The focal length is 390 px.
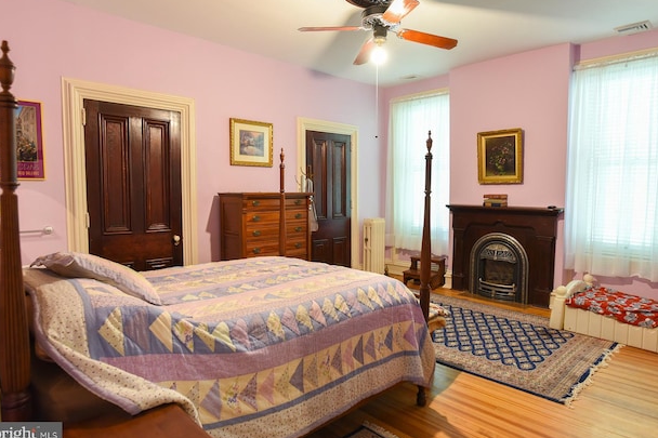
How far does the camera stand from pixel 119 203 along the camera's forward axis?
3539 millimetres

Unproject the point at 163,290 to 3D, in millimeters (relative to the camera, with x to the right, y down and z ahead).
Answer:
(-862, 373, 2052)

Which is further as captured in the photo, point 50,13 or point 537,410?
point 50,13

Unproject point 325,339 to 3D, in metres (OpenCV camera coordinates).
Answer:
(-0.02, 0.59, 1.92)

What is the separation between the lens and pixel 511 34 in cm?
392

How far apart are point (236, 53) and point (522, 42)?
3103 millimetres

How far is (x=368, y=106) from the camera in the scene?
231 inches

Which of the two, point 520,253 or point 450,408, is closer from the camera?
point 450,408

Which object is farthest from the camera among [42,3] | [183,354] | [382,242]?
[382,242]

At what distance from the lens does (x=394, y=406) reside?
8.10 ft

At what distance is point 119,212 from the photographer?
354cm

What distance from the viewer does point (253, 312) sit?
176cm

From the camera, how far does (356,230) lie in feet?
19.0

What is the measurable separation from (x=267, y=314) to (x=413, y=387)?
151 centimetres

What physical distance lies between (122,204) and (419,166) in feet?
12.7

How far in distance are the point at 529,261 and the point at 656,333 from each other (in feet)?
4.69

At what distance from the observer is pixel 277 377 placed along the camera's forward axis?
173 centimetres

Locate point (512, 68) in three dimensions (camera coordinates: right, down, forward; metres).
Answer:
(2.18, -1.78, 4.58)

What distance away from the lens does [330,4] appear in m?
3.24

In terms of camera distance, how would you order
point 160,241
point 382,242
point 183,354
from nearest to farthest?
point 183,354 < point 160,241 < point 382,242

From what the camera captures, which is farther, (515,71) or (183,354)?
(515,71)

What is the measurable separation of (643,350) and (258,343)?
3390mm

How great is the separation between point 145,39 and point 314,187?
8.27 ft
